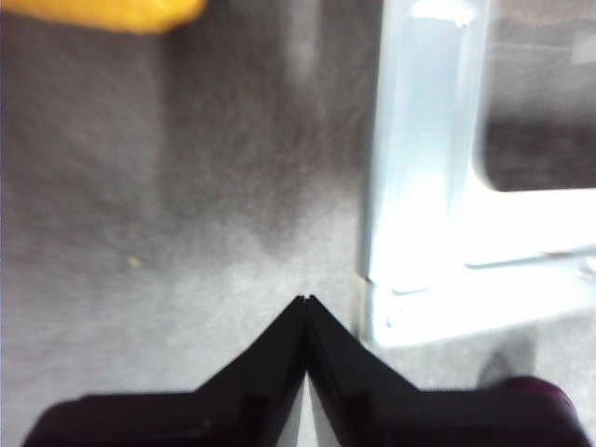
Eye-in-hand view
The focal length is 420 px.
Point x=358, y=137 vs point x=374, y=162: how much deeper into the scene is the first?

Depth difference is 2 cm.

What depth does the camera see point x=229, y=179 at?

It's about 14 cm away.

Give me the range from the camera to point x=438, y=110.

Close to 11 cm.

